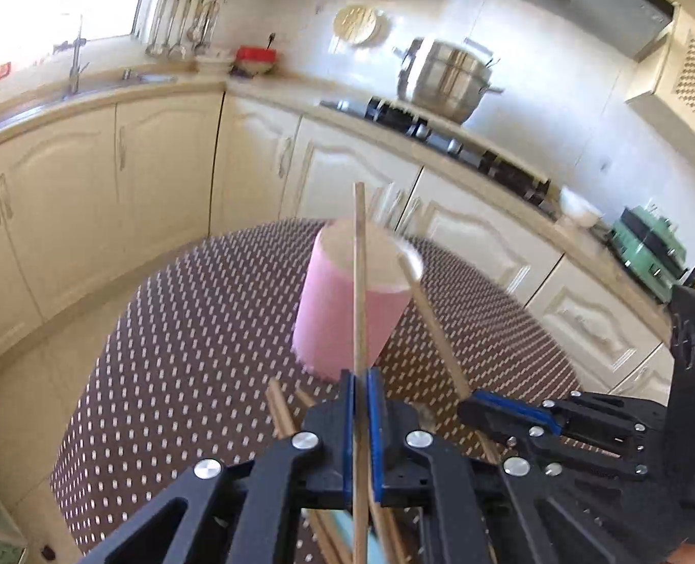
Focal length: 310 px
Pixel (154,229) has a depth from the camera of 41.3 in.
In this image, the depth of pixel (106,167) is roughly 28.4 in.
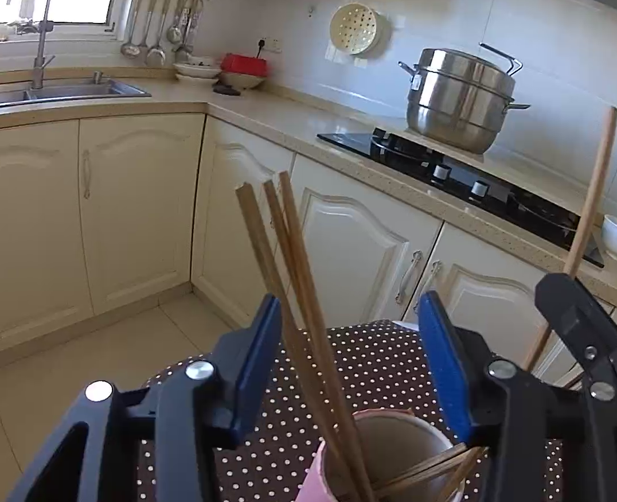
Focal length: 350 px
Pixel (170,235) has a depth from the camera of 46.2 in.
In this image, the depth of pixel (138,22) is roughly 44.1 in.
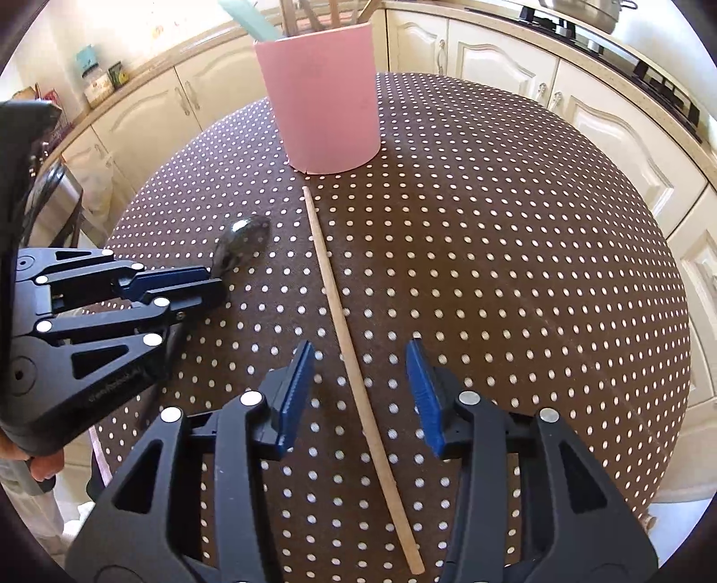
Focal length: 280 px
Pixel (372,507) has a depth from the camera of 3.3 in.
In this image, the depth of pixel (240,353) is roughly 4.9 in.
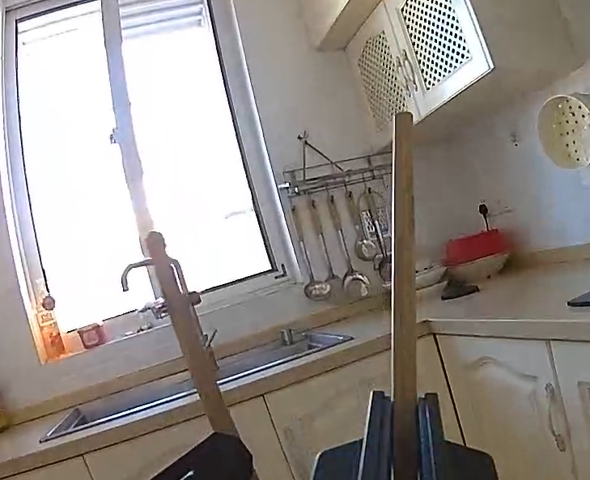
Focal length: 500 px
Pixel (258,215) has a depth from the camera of 69.5 in.
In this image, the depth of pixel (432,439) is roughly 3.5 in.
